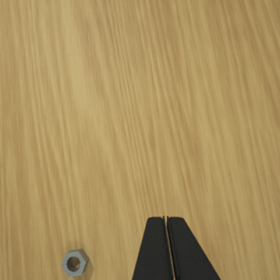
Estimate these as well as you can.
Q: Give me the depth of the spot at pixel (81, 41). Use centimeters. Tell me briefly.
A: The range from the camera to the spot at pixel (81, 41) is 35 cm.
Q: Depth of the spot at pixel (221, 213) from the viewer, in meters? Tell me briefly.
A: The spot at pixel (221, 213) lies at roughly 0.30 m from the camera.
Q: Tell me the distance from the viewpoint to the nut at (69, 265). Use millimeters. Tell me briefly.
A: From where the picture was taken, the nut at (69, 265) is about 301 mm away.
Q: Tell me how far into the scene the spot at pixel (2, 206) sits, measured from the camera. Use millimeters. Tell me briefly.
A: Relative to the camera, the spot at pixel (2, 206) sits at a depth of 331 mm.
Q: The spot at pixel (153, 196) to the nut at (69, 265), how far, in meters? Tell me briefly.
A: The distance from the spot at pixel (153, 196) to the nut at (69, 265) is 0.13 m.
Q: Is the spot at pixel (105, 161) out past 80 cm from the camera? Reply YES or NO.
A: NO
